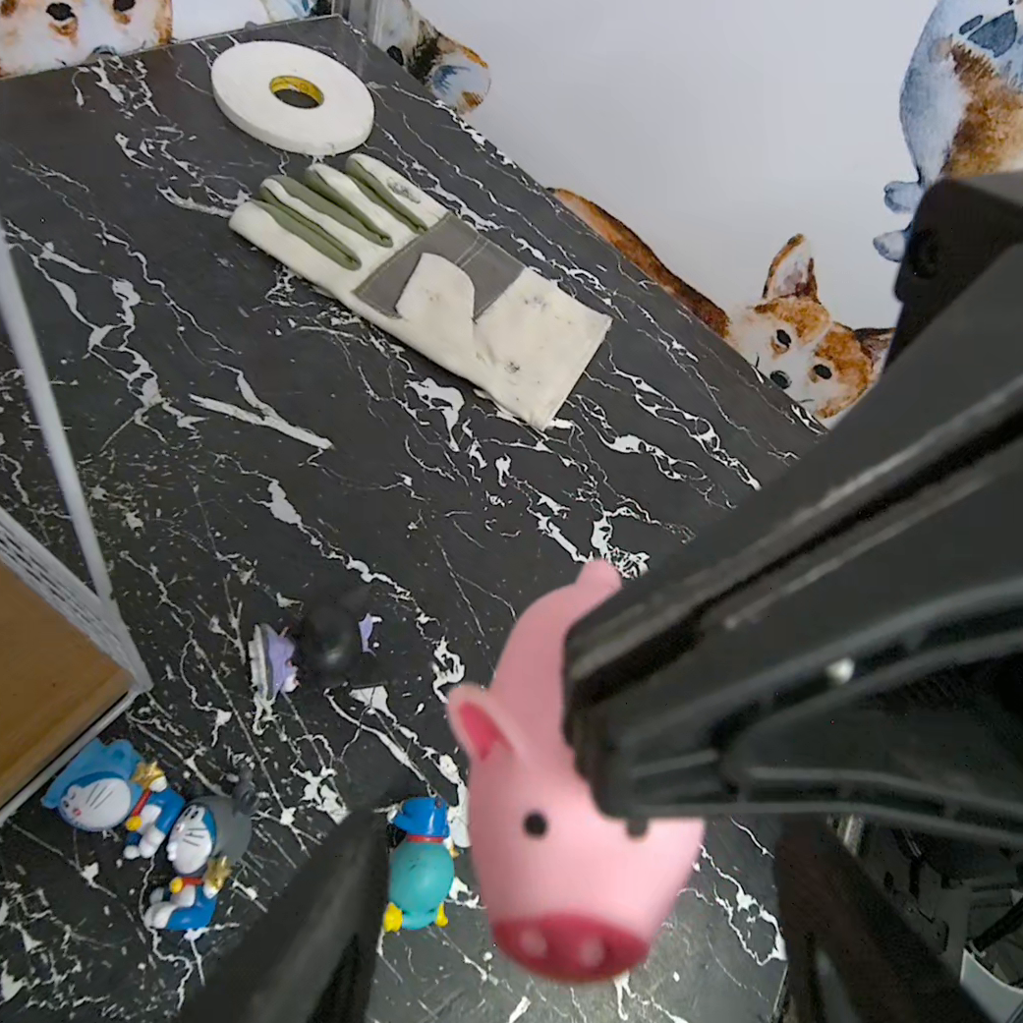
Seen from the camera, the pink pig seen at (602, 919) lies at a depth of 0.07 meters.
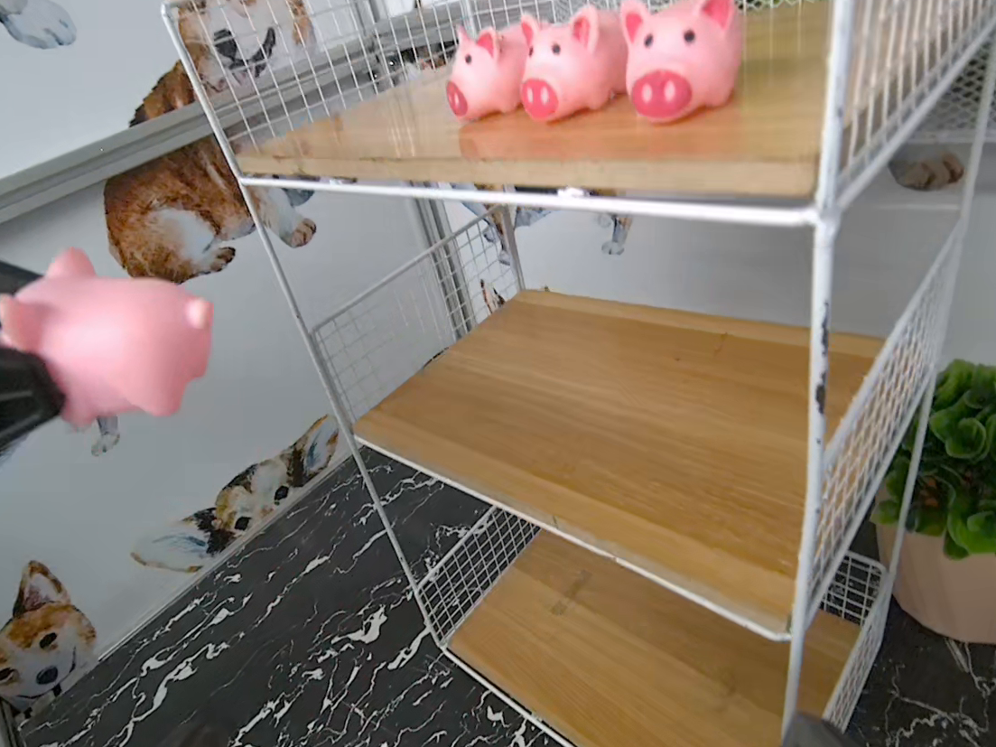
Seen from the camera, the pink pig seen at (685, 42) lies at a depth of 0.17 meters.
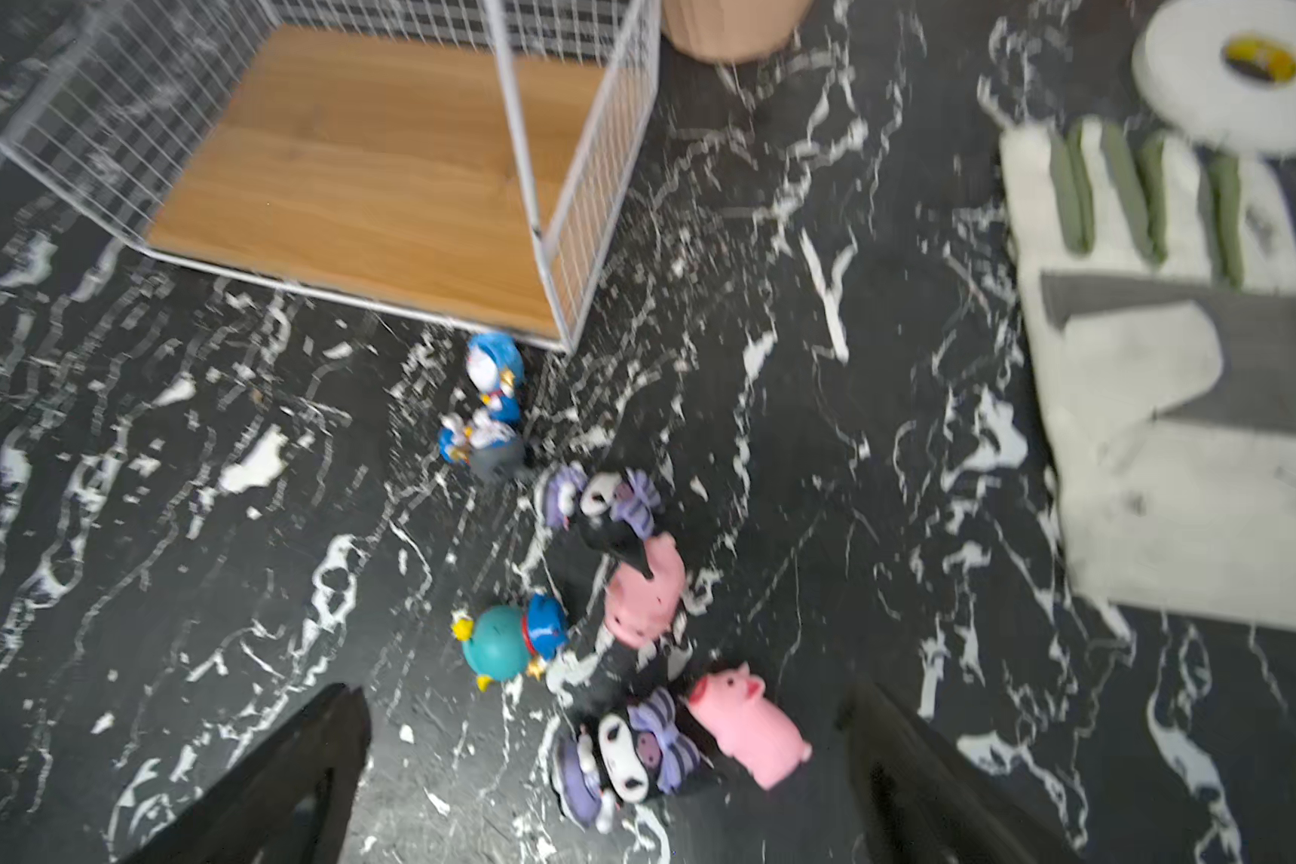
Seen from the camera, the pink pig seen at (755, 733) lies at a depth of 0.20 meters.
